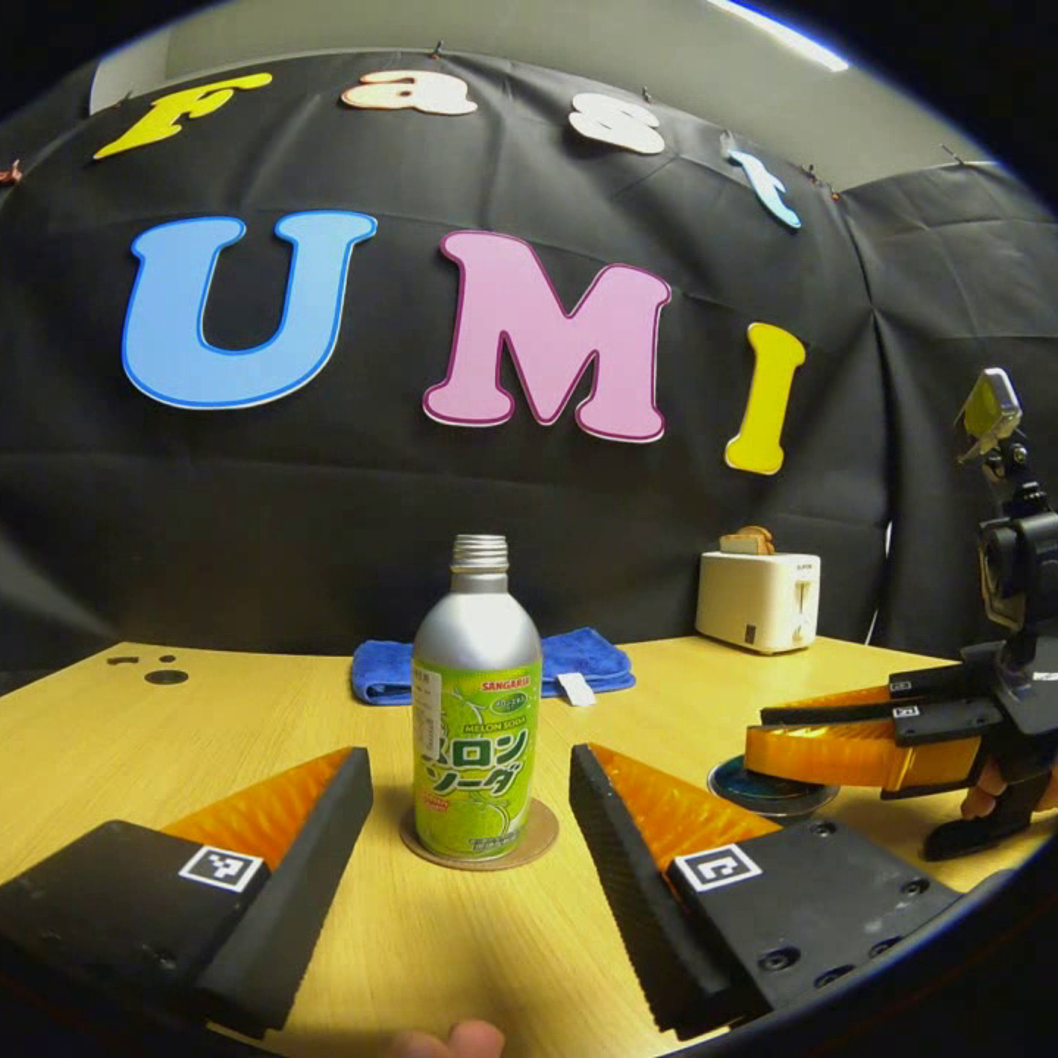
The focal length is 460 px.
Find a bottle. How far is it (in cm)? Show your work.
Pixel: (475, 641)
Endpoints: (413, 697), (540, 697)
Span in the image = 540 - 413 = 127 px
Physical span ≈ 5.8 cm
Distance = focal length * physical span / span in the image = 460 * 5.8 / 127 = 21.0 cm
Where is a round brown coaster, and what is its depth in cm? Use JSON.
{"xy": [540, 820], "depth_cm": 24.0}
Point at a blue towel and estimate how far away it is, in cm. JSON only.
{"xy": [579, 651], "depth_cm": 58.1}
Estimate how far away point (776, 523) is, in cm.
70.3
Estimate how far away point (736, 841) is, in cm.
7.0
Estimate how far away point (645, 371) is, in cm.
59.8
